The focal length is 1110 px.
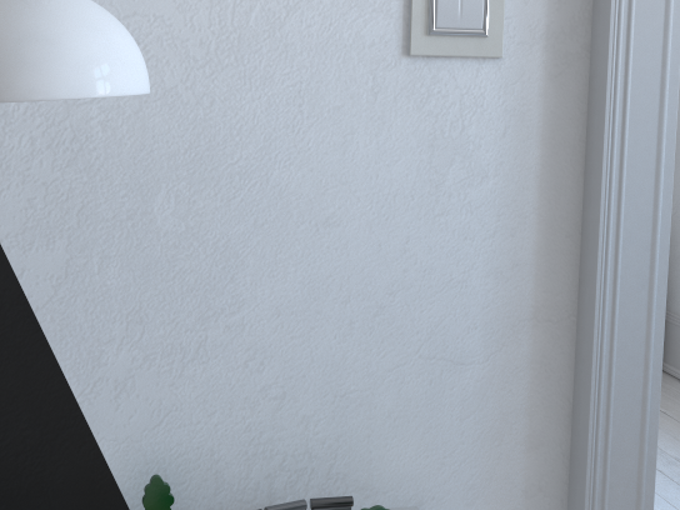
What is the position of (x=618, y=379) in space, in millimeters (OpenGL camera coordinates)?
(360, -160, -1448)

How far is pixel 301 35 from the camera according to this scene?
1.32 metres

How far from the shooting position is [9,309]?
130 centimetres

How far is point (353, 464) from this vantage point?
1.43m

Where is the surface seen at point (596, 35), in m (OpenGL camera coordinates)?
(0.33, 0.28, -1.39)

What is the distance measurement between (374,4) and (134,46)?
41 centimetres

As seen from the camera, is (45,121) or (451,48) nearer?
(45,121)

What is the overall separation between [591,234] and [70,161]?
0.66 meters

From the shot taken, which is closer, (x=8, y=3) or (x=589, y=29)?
(x=8, y=3)

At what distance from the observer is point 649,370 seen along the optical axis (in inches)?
57.2

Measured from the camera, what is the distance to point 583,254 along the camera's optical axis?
145cm

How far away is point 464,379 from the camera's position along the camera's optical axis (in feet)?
4.75

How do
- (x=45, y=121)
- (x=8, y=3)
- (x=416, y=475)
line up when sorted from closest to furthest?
(x=8, y=3)
(x=45, y=121)
(x=416, y=475)

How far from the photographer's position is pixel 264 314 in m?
1.37

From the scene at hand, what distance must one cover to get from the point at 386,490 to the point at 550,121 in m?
0.52

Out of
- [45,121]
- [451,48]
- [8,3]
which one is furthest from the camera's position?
[451,48]

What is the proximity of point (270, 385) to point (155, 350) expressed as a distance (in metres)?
0.15

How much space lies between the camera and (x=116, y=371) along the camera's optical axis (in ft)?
4.40

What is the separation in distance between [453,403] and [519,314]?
144 millimetres

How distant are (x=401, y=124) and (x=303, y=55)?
15 cm

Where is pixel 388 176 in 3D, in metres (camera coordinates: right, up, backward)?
(0.06, 0.10, -1.38)

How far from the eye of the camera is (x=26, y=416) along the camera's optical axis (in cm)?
133

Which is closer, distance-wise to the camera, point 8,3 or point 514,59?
point 8,3
